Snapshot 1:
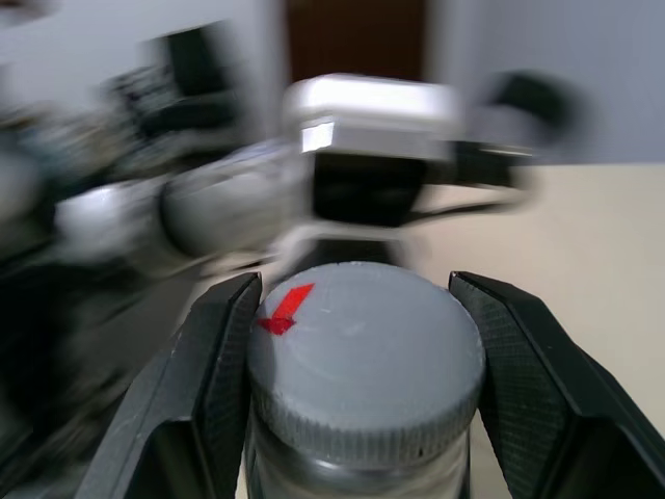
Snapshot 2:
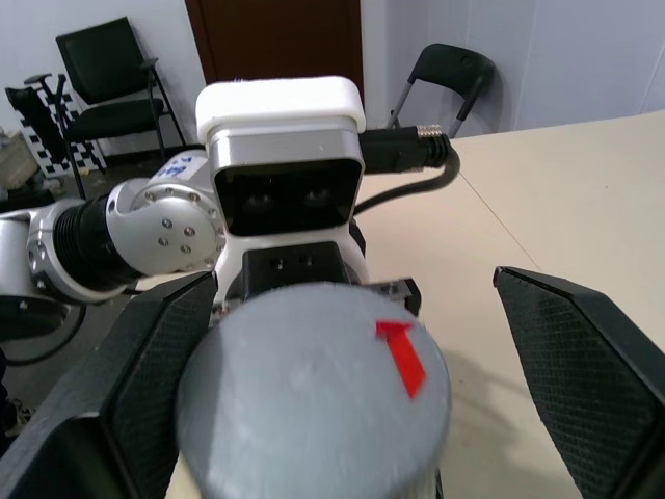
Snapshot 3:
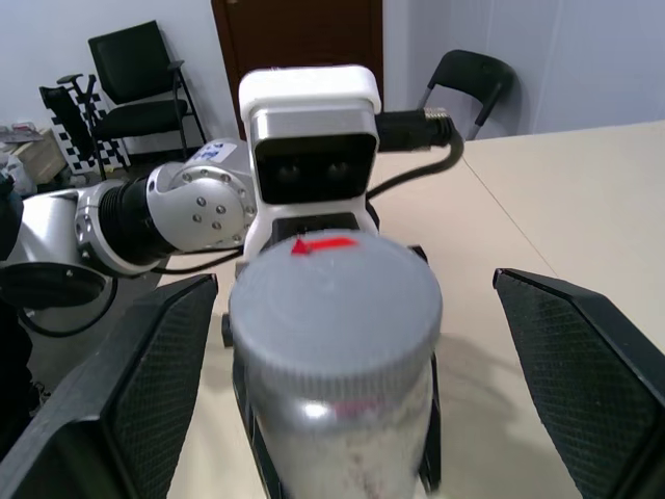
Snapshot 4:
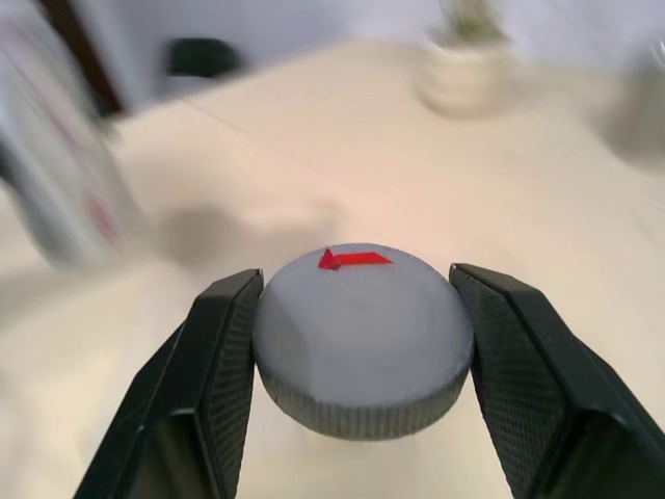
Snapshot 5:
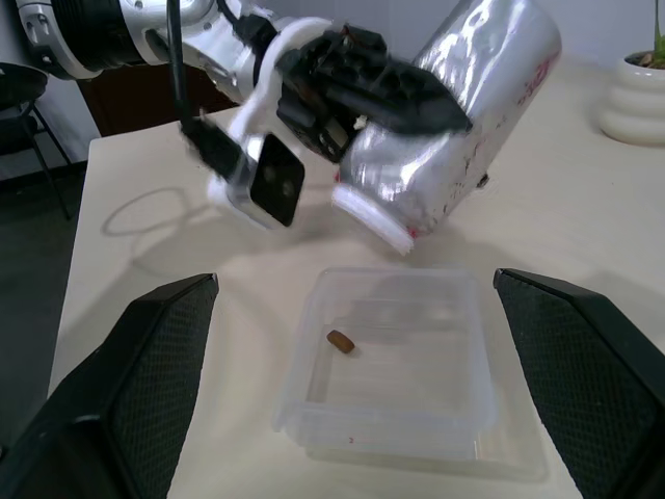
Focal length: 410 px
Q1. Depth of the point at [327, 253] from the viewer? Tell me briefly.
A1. The point at [327, 253] sits 339mm from the camera.

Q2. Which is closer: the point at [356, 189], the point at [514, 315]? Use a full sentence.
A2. Of the point at [356, 189] and the point at [514, 315], the one in front from the camera's view is the point at [514, 315].

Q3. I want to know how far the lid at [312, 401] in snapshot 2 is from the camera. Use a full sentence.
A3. The photo places the lid at [312, 401] in snapshot 2 at a depth of 66mm.

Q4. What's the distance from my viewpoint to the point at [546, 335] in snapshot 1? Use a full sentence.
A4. The point at [546, 335] in snapshot 1 has a depth from the camera of 68mm.

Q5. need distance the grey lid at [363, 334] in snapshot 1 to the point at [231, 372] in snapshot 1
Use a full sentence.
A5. The point at [231, 372] in snapshot 1 lies at a distance from the grey lid at [363, 334] in snapshot 1 of about 25mm.

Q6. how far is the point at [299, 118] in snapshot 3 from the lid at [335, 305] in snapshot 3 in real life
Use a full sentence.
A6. A straight line from the lid at [335, 305] in snapshot 3 to the point at [299, 118] in snapshot 3 would be 70mm long.

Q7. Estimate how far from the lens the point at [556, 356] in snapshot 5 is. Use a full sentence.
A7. In camera coordinates, the point at [556, 356] in snapshot 5 has a depth of 77mm.

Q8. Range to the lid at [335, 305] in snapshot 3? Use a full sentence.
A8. The distance from the camera to the lid at [335, 305] in snapshot 3 is 82mm.

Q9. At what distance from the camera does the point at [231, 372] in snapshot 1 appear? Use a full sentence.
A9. In camera coordinates, the point at [231, 372] in snapshot 1 has a depth of 70mm.

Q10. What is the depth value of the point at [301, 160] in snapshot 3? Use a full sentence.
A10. From the lens, the point at [301, 160] in snapshot 3 is about 138mm away.

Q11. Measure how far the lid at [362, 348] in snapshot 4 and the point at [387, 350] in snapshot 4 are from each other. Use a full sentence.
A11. The straight-line distance between the lid at [362, 348] in snapshot 4 and the point at [387, 350] in snapshot 4 is 5mm.

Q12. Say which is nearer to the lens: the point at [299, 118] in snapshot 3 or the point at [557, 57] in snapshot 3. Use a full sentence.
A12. Comparing the point at [299, 118] in snapshot 3 and the point at [557, 57] in snapshot 3, the smaller distance from the camera belongs to the point at [299, 118] in snapshot 3.

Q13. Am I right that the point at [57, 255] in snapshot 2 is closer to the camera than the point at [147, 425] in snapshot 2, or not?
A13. No.

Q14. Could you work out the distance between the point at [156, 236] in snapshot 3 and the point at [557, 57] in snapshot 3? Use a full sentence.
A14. The point at [156, 236] in snapshot 3 and the point at [557, 57] in snapshot 3 are 1038mm apart.

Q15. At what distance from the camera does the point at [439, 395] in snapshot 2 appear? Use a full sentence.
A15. Looking through the camera, the point at [439, 395] in snapshot 2 is about 69mm away.

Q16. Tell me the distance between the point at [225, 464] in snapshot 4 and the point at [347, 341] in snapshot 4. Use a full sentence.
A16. In the real scene, the point at [225, 464] in snapshot 4 and the point at [347, 341] in snapshot 4 are separated by 30mm, point to point.

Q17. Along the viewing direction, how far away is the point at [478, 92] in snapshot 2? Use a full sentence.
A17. The range from the camera to the point at [478, 92] in snapshot 2 is 1116mm.

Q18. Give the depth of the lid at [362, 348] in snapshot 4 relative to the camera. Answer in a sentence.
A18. The distance between the camera and the lid at [362, 348] in snapshot 4 comes out to 78mm.

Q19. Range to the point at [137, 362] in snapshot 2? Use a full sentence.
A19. The camera depth at the point at [137, 362] in snapshot 2 is 60mm.

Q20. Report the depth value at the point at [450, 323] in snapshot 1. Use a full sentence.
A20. The photo places the point at [450, 323] in snapshot 1 at a depth of 81mm.

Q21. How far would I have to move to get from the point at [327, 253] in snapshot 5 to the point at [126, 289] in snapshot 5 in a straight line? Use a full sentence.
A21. From the point at [327, 253] in snapshot 5 to the point at [126, 289] in snapshot 5 it is 170mm.

